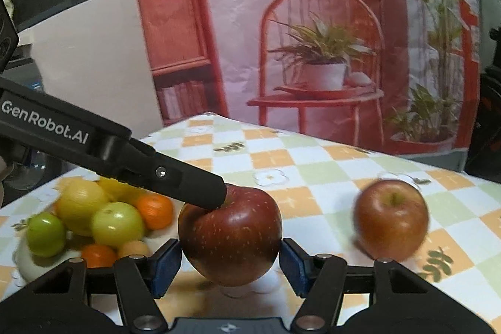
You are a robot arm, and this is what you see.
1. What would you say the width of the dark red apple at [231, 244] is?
51 millimeters
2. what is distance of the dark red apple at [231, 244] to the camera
121 millimeters
